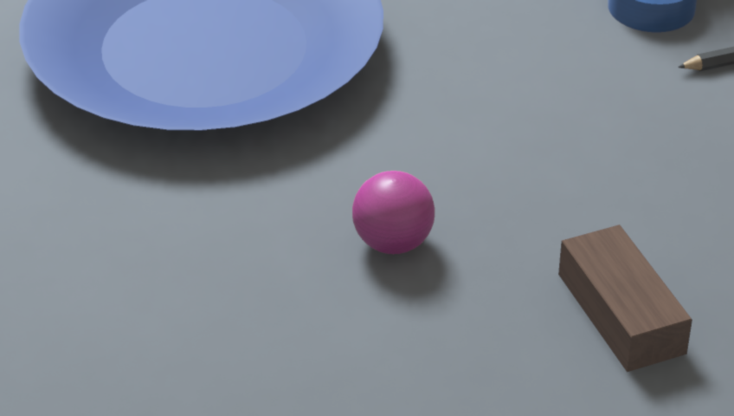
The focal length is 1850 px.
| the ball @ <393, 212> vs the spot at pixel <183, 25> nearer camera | the ball @ <393, 212> |
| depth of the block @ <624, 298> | 32.9 in |
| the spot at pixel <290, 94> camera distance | 38.2 in |
